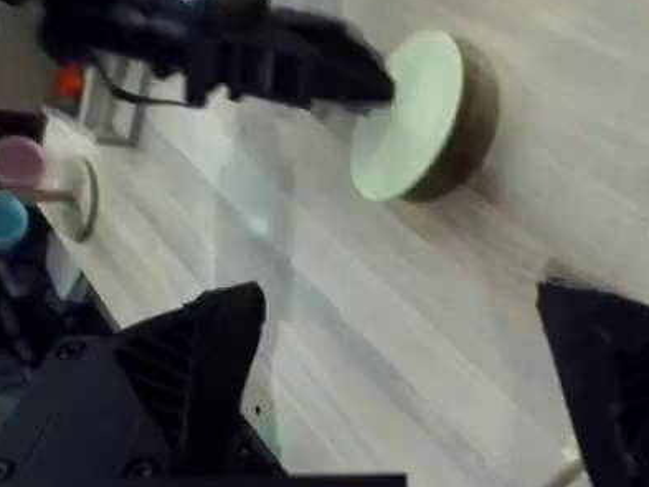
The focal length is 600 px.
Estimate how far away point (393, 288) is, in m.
0.43
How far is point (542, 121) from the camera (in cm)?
35.2
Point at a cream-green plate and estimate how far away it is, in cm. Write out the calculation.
Location: (402, 131)
Edge pixels: (368, 196), (450, 36)
Apparent span = sqrt((450 - 368)^2 + (196 - 36)^2) = 180 px
True span ≈ 11.6 cm
Distance = focal length * true span / apparent span = 600 * 11.6 / 180 = 38.7 cm
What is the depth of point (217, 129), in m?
0.56
